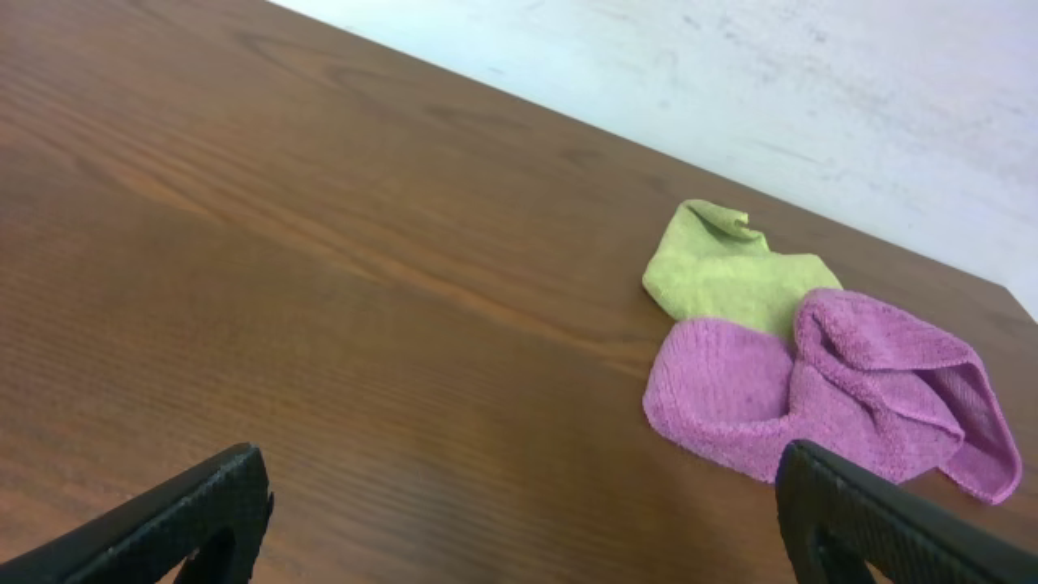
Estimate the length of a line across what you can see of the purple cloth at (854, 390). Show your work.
Actual size ≈ 21.6 cm
Edge pixels: (652, 371), (995, 404)
Size in the image = √((995 − 652)² + (404 − 371)²) = 345 px
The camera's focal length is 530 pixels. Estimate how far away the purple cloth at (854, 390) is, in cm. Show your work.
Depth = focal length × actual size / size in the image = 530 × 21.6 / 345 = 33.2 cm
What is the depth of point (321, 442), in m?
0.240
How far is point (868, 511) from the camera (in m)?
0.071
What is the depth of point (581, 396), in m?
0.305
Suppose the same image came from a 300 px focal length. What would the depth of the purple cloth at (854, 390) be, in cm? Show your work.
Depth = focal length × actual size / size in the image = 300 × 21.6 / 345 = 18.8 cm
